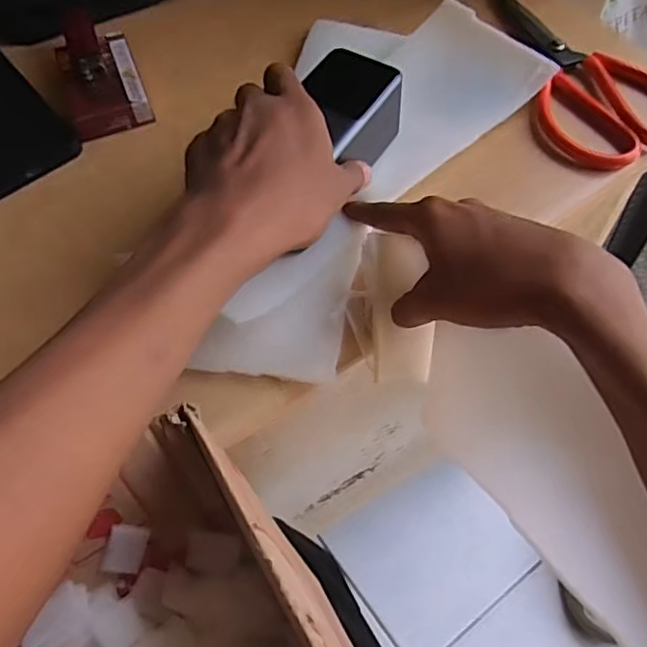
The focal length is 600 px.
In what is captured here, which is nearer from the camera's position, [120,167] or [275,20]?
[120,167]

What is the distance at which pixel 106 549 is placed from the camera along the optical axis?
28.7 centimetres

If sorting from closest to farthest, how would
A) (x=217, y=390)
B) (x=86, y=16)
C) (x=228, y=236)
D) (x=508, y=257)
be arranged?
(x=228, y=236) → (x=508, y=257) → (x=217, y=390) → (x=86, y=16)

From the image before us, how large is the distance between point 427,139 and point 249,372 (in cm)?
21.1

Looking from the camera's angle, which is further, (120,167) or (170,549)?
(120,167)

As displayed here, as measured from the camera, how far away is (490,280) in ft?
0.946

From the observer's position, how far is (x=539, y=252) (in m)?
0.273

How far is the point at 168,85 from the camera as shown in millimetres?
474

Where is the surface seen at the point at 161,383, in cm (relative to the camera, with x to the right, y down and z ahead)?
(-6.1, 2.3, 22.9)

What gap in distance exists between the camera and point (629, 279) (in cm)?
26.4

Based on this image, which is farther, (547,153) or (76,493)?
(547,153)

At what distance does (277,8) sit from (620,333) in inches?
15.87

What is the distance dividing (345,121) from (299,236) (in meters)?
0.111

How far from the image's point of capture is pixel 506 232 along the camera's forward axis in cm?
28.5

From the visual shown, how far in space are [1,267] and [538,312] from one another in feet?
1.116

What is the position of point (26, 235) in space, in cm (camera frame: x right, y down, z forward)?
(-19.9, -5.9, 41.5)

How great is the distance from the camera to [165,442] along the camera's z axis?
10.92 inches

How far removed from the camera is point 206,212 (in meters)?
0.263

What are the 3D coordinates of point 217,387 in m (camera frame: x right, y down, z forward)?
(-0.060, 0.036, 0.342)

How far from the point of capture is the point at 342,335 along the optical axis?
34.6 centimetres

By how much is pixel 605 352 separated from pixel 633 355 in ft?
0.039

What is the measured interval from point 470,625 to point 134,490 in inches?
31.84

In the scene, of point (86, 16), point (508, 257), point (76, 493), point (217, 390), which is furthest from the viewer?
point (86, 16)
